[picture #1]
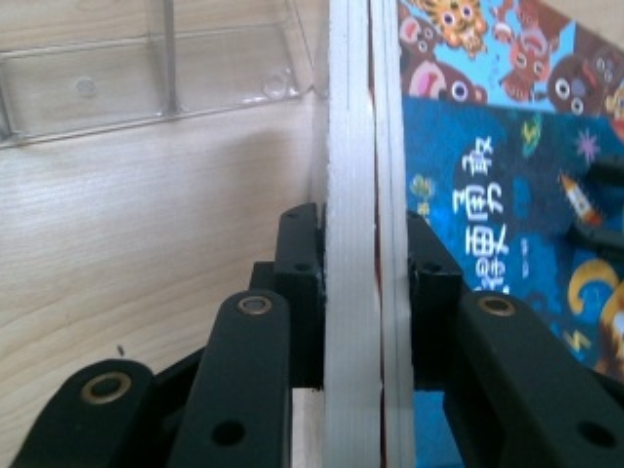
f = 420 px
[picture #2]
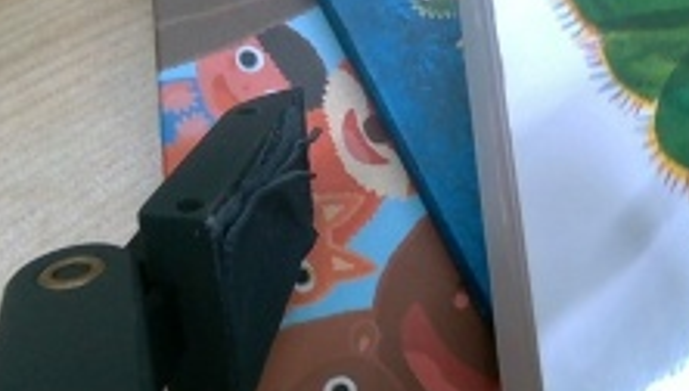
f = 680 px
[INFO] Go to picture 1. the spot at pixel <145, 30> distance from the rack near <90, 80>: 4.1 centimetres
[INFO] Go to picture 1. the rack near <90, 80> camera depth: 22.1 centimetres
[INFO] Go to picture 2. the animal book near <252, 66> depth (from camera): 12.7 centimetres
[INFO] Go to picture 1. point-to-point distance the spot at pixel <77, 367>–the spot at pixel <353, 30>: 20.3 centimetres
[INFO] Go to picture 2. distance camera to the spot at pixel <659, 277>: 9.3 centimetres
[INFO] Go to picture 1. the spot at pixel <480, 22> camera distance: 27.1 centimetres
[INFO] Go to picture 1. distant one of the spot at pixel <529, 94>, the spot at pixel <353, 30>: the spot at pixel <529, 94>
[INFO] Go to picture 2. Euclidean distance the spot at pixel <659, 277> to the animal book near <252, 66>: 7.9 centimetres
